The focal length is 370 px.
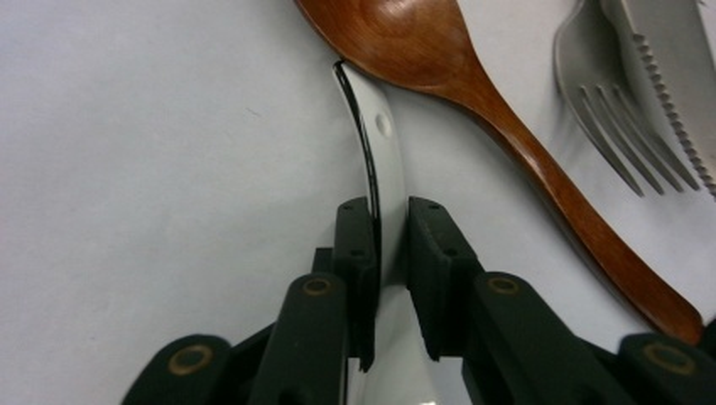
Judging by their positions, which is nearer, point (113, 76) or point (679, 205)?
point (113, 76)

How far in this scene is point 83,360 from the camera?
0.331 feet

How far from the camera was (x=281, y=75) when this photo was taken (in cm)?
10.6

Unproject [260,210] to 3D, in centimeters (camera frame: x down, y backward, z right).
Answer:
(0.2, -10.6, -2.8)

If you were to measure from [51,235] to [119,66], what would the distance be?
49 millimetres

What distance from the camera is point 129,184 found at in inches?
3.97

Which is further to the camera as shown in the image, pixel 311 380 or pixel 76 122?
pixel 76 122

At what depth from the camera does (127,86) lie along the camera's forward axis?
100 mm

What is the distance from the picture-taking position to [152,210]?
102 mm

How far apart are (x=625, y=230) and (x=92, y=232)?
165mm

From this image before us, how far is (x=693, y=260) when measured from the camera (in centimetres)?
12.7

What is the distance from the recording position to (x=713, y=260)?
0.128 metres

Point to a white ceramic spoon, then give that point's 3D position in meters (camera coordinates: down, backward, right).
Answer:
[384, 142], at (-0.015, -0.088, 0.006)

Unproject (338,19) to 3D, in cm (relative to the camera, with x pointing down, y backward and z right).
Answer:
(-4.8, -9.6, -0.5)

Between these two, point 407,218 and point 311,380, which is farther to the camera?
point 407,218

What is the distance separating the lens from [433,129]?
112 mm

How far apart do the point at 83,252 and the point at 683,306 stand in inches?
7.20

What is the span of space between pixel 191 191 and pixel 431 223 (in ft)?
0.220
